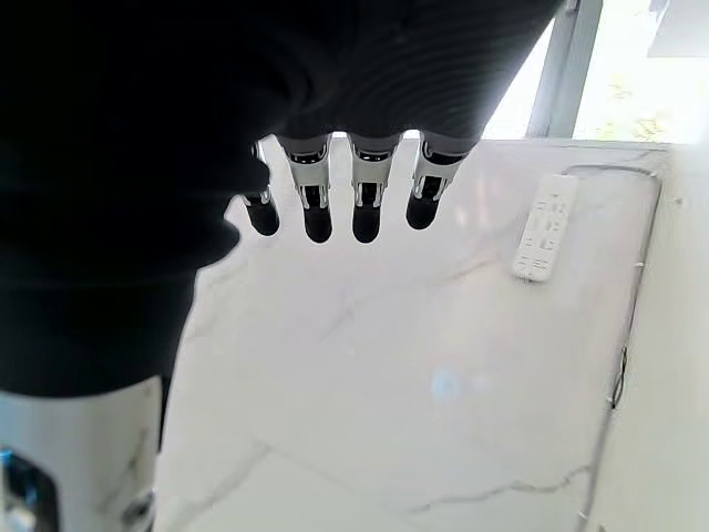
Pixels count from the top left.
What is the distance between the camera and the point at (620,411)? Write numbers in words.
Sixty-two centimetres.
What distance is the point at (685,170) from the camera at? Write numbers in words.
Sixty centimetres.
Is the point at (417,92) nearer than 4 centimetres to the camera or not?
No.
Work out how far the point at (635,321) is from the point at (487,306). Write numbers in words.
Twenty-four centimetres.
